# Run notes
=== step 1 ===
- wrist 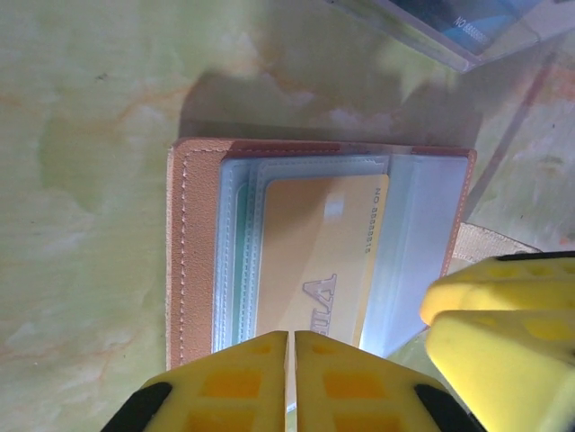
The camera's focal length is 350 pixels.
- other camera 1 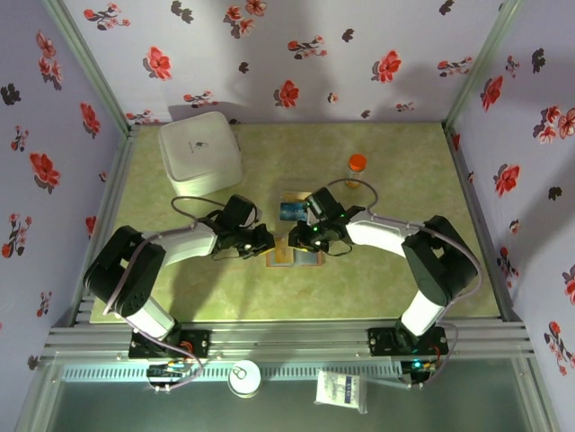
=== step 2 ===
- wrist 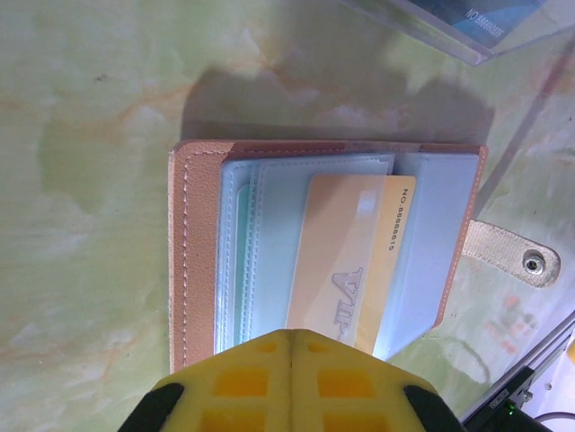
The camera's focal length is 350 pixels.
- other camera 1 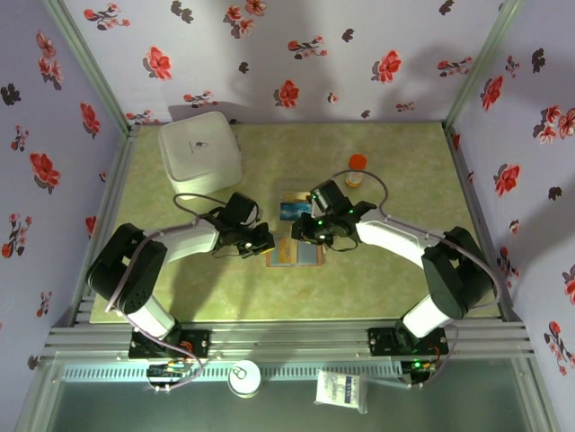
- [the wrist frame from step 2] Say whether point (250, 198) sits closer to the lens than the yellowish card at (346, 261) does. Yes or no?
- Yes
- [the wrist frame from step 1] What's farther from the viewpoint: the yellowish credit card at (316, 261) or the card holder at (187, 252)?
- The yellowish credit card
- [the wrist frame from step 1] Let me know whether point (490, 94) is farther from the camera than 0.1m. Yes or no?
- Yes
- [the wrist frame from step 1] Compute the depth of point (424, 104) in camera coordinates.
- About 0.151m
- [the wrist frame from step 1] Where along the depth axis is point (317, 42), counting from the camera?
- About 0.106m
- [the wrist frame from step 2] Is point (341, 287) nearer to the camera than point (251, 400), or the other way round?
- Point (251, 400)
